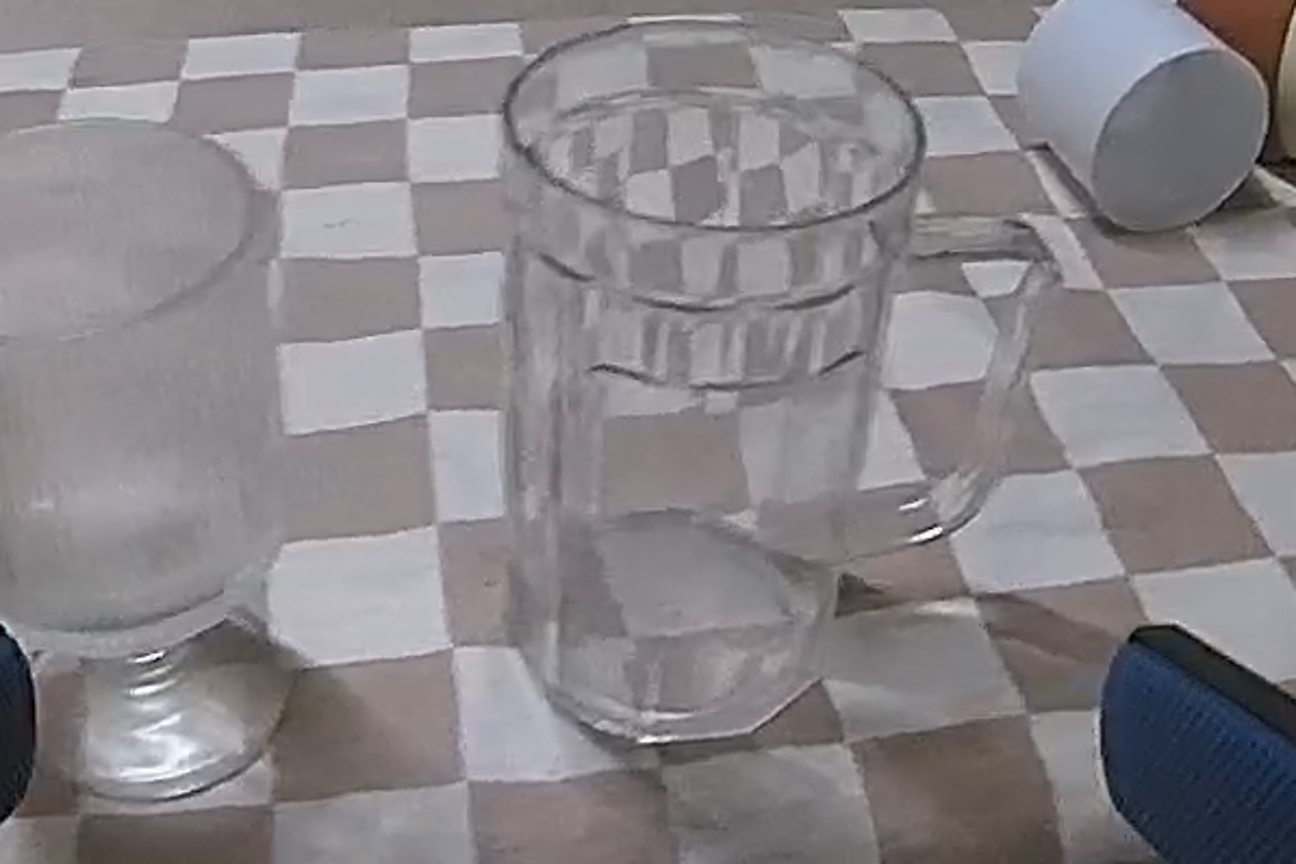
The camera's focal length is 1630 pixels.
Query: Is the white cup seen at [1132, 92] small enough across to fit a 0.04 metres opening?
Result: No
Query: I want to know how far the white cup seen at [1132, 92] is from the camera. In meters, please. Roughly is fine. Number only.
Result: 0.46
